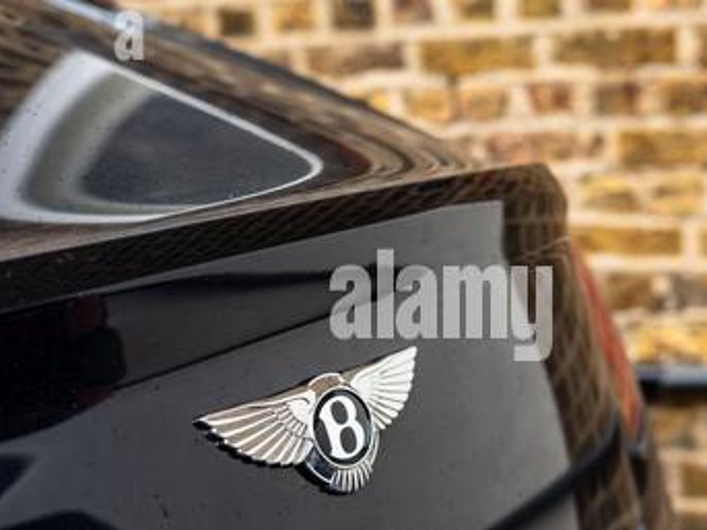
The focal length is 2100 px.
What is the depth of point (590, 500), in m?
1.697
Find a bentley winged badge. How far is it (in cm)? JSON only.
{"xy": [320, 421], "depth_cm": 144.3}
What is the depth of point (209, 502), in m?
1.390
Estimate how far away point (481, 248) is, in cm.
161.5
